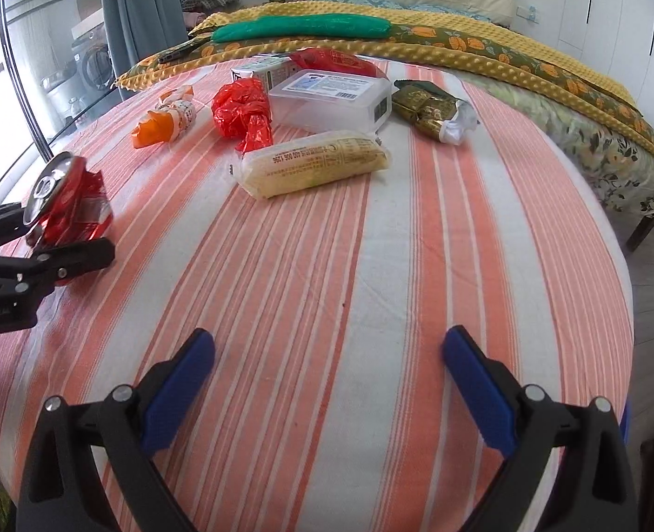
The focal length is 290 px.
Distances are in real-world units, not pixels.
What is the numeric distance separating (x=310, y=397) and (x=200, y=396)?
4.5 cm

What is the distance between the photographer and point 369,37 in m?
0.389

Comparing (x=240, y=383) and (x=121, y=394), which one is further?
(x=240, y=383)

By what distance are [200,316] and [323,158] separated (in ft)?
0.354

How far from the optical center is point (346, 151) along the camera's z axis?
0.523 ft

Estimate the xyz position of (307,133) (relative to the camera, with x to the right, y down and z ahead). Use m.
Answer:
(-0.015, -0.105, 0.210)

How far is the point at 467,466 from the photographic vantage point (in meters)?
0.080

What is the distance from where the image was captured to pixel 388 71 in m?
0.318

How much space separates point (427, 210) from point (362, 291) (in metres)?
0.068

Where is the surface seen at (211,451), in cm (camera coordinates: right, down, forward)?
(-4.4, 7.1, 8.6)

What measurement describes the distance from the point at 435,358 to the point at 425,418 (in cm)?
2.6

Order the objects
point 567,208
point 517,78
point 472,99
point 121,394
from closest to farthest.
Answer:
point 121,394
point 567,208
point 472,99
point 517,78

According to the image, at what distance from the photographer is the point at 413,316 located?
4.72 inches

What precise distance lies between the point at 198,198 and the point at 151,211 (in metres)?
0.035

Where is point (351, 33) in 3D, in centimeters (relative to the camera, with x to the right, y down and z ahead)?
(4.4, -41.1, 38.3)

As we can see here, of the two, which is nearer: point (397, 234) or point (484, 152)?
point (397, 234)

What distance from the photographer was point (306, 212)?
15.8cm

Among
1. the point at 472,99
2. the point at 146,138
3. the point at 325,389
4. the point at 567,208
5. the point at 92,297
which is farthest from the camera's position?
the point at 472,99

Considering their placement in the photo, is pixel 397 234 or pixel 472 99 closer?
pixel 397 234

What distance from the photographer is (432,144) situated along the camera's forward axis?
7.99 inches

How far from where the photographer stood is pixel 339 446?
3.52 inches

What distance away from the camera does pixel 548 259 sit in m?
0.136

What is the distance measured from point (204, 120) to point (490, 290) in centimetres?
28.1
